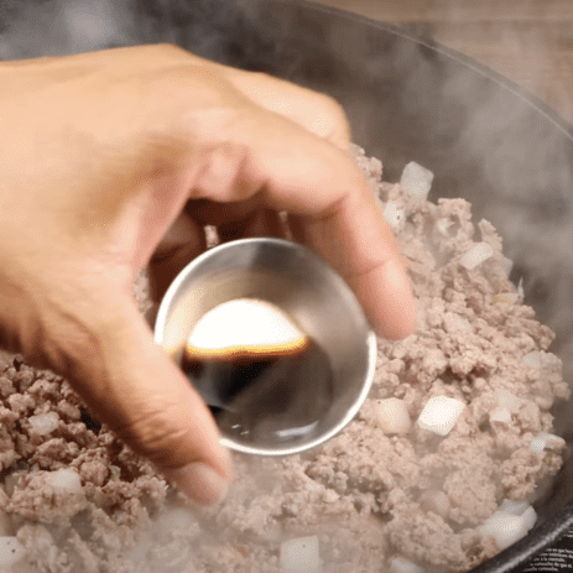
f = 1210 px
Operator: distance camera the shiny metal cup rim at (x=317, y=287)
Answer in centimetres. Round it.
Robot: 33 cm.
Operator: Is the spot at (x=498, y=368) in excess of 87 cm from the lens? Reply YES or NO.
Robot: NO.
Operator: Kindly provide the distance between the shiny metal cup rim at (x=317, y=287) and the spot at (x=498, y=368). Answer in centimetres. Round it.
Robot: 7 cm.
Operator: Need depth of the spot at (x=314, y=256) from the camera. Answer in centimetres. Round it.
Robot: 33 cm.
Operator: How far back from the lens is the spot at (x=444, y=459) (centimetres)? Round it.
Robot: 34 cm.
